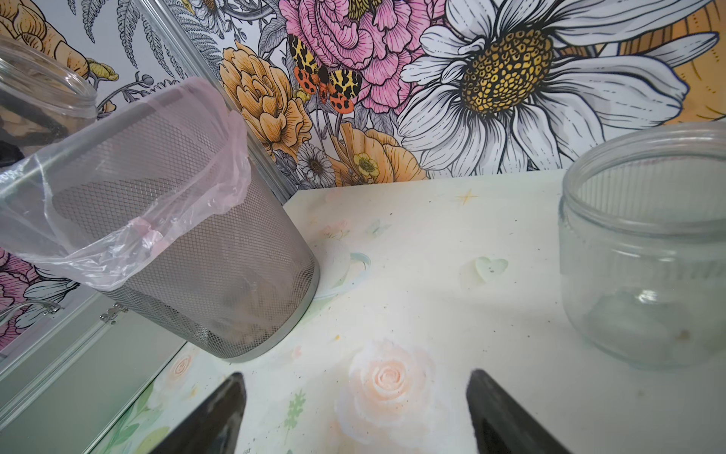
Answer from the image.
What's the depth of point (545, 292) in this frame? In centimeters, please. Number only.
24.2
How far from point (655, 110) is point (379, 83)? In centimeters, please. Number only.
32.9
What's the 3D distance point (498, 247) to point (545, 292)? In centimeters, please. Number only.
7.0
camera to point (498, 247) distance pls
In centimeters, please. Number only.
30.0
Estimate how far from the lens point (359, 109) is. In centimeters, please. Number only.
46.5
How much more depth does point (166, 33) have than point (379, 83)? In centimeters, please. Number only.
16.4
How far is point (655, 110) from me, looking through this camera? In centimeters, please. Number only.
26.7
